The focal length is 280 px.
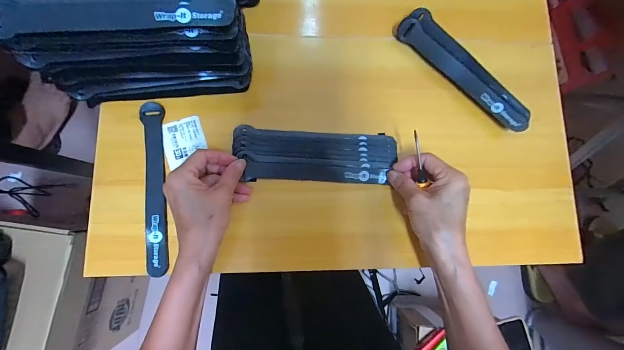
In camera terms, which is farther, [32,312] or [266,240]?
[32,312]

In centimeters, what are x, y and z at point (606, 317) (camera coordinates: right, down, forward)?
(70.8, 34.3, 67.1)

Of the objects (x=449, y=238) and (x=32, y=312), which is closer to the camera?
(x=449, y=238)

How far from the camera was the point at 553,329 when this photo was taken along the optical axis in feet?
2.49

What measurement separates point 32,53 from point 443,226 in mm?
417

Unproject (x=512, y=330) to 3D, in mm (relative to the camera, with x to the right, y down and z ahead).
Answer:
(464, 360, 647)

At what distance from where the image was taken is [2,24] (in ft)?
0.76

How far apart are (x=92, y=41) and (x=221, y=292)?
0.36 metres

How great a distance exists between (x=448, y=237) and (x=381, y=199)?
100mm

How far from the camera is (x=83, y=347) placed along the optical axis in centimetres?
55.0

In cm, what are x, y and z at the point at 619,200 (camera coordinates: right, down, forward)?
(91.2, 7.5, 82.8)

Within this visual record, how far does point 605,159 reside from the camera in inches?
32.67

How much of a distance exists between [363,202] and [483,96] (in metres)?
0.20

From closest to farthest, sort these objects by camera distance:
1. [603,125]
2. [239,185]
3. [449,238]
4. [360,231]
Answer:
[449,238] < [239,185] < [360,231] < [603,125]

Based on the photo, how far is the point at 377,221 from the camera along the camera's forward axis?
0.35m

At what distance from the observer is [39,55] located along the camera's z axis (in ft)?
0.85

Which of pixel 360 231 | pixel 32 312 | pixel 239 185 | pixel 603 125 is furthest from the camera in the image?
pixel 603 125

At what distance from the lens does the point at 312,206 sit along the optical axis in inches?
14.49

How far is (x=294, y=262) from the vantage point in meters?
0.36

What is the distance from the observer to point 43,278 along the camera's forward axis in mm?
441

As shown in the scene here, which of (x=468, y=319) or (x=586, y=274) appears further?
(x=586, y=274)

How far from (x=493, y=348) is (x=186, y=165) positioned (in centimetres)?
34.4

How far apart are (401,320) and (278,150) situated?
62.4cm
